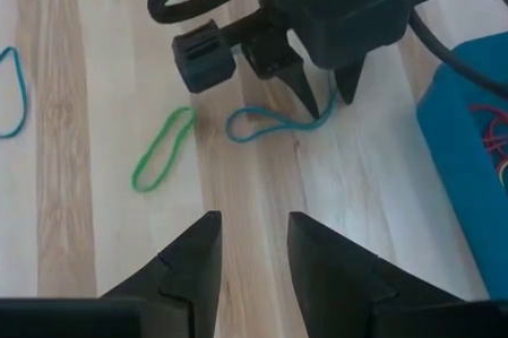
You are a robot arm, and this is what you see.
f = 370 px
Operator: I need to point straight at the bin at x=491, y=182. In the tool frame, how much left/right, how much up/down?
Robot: 14.6 cm right and 2.9 cm down
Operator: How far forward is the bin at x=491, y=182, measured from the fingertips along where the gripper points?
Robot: around 9.6 cm
